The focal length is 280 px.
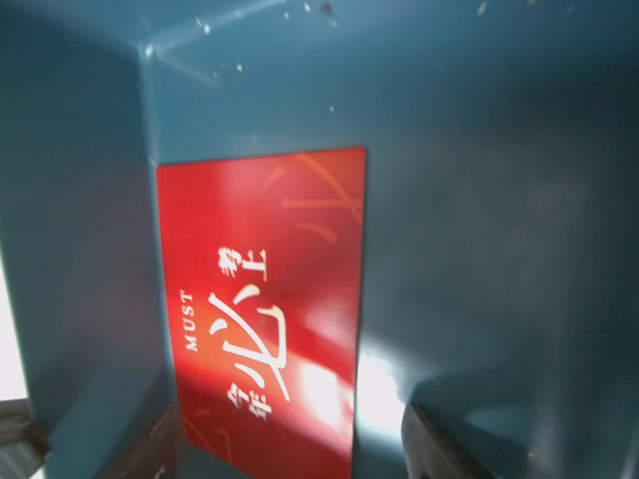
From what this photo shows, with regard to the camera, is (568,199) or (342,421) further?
(342,421)

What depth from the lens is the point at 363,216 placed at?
0.299ft

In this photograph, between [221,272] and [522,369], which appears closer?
[522,369]

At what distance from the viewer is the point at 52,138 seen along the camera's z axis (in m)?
0.09

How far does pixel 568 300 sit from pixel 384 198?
2.05 inches

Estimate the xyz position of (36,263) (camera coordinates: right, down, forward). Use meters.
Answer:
(-0.095, 0.007, 0.085)

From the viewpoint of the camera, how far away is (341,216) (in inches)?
3.67

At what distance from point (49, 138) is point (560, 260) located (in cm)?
15.6

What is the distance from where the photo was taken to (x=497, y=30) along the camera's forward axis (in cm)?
7.5

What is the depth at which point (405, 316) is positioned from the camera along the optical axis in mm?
90

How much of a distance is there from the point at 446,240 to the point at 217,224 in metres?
0.08

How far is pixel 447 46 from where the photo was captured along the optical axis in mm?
79

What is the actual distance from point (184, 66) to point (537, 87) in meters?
0.11

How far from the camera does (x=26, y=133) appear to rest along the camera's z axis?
82 mm

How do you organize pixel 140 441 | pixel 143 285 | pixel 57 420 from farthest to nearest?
pixel 143 285, pixel 57 420, pixel 140 441

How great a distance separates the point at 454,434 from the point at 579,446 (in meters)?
0.03

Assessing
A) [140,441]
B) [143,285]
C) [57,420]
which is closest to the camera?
[140,441]

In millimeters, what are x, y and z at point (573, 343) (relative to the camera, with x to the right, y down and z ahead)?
(65, 25, 77)

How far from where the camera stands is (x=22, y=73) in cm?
8.1

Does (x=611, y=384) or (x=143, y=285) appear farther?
(x=143, y=285)

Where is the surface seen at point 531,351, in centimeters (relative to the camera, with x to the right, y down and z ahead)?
(5.7, 2.9, 8.0)

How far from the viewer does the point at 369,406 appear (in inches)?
3.87

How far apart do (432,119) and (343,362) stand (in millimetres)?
77
